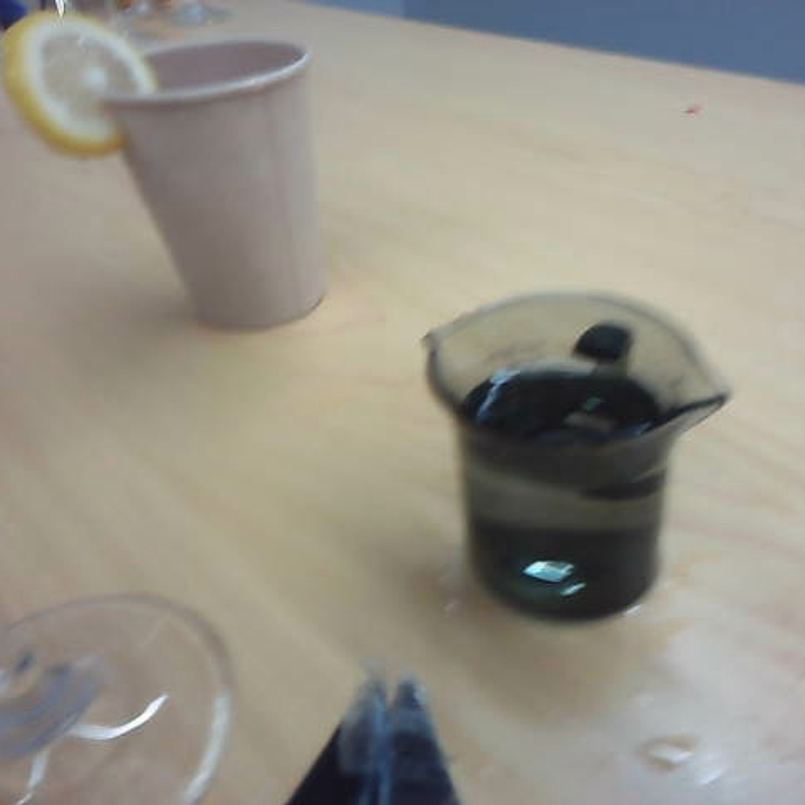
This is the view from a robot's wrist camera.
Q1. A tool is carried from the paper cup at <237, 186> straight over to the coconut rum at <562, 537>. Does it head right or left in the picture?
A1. right

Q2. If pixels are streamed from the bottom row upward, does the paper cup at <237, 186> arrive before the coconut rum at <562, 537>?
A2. no

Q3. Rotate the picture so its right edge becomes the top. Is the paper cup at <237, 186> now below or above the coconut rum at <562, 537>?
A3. below

